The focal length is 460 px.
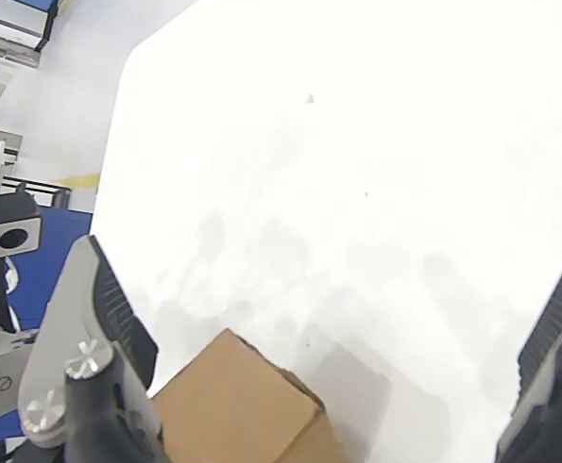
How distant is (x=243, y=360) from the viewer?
10.04 inches

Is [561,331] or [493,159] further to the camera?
[493,159]

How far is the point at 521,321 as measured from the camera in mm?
204

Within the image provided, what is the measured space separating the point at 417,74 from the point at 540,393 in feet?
0.806

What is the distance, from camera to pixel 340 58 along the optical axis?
1.098 ft

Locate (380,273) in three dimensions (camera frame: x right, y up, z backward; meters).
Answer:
(0.063, -0.025, -0.274)

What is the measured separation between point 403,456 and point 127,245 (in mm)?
464

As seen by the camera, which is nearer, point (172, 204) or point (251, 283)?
point (251, 283)

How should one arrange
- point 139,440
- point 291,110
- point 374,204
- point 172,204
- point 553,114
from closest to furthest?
point 139,440 < point 553,114 < point 374,204 < point 291,110 < point 172,204

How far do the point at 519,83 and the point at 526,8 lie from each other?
42 millimetres

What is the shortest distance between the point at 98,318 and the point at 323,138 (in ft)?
0.867

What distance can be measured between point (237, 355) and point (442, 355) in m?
0.111

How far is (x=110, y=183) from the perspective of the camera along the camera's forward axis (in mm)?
716

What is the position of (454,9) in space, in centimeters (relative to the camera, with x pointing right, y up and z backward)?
(10.6, 13.4, -25.9)

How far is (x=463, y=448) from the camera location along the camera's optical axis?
21.7 cm

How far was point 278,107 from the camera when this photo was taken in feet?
1.275

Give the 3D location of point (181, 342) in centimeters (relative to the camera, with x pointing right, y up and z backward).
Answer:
(-9.2, -10.6, -44.8)

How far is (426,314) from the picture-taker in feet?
0.803

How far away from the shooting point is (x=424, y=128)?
0.867 ft

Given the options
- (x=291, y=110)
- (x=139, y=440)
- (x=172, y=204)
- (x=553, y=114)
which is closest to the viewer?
(x=139, y=440)

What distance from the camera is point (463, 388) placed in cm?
22.2

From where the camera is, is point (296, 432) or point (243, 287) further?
point (243, 287)

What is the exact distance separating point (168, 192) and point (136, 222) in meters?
0.090
